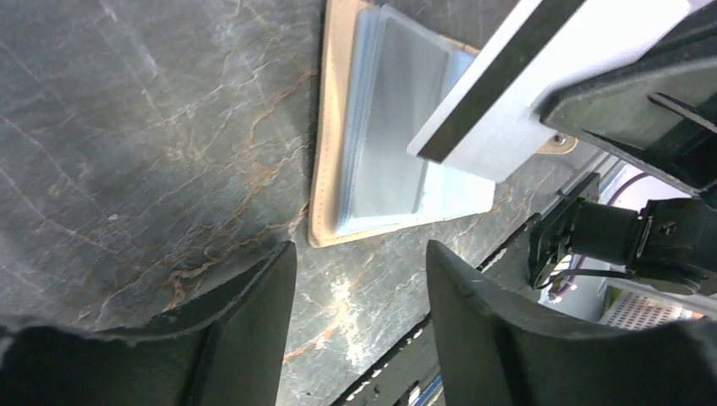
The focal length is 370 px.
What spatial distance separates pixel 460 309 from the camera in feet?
0.313

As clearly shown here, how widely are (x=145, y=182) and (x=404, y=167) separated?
11.6 cm

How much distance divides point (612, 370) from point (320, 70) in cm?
13.7

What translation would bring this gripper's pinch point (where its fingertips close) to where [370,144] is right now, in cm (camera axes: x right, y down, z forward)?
(0.5, -4.6, 2.1)

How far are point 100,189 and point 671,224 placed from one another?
42.9 centimetres

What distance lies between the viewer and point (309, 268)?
16.6 cm

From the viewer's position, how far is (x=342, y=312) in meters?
0.189

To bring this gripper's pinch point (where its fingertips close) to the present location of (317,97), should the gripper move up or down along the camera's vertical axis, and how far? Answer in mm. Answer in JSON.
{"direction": "up", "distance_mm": 62}

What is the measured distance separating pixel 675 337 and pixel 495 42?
0.106 metres

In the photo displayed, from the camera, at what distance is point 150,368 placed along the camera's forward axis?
1.92 inches

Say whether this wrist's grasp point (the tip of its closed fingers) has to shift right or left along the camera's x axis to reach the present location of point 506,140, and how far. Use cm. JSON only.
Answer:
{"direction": "right", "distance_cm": 5.9}

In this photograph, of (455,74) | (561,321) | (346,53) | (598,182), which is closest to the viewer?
(561,321)

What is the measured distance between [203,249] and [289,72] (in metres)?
0.072

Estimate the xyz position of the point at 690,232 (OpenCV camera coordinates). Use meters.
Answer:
(0.291, 0.025, 0.323)

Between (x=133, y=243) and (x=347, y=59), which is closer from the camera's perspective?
(x=133, y=243)

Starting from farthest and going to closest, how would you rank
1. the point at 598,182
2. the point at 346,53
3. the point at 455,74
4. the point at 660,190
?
the point at 660,190
the point at 598,182
the point at 455,74
the point at 346,53

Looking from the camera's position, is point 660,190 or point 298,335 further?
point 660,190

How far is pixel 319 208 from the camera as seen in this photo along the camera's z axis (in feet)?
0.529

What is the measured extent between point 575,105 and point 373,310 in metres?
0.141

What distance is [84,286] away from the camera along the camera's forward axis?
0.106m

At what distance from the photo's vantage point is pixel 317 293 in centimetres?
17.3

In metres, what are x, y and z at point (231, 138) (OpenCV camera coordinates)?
(-0.047, -0.023, 0.128)

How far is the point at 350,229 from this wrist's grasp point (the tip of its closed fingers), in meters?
0.026

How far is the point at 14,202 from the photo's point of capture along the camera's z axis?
0.092 m

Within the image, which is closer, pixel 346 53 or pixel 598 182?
pixel 346 53

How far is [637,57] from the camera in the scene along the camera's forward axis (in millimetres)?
125

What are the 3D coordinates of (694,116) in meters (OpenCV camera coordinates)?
(0.120, -0.032, 0.131)
